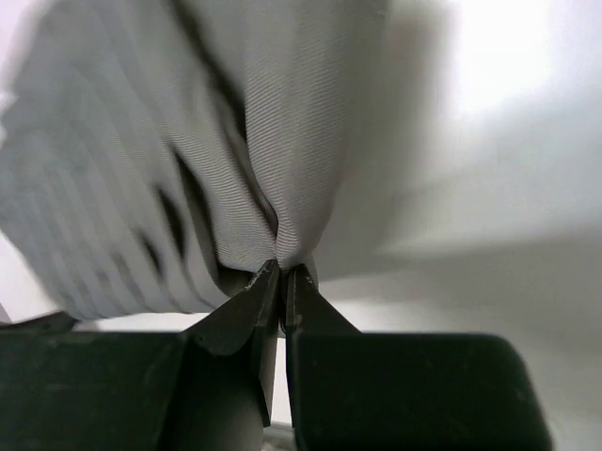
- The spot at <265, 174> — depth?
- The distance between the lens and the spot at <265, 174> is 134 mm.
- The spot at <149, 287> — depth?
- The distance between the lens and the spot at <149, 287> is 266 mm.
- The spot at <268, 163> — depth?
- The distance between the lens and the spot at <268, 163> is 131 mm.
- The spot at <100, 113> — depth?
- The distance between the lens and the spot at <100, 113> is 212 mm.
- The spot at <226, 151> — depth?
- The distance between the lens and the spot at <226, 151> is 153 mm.
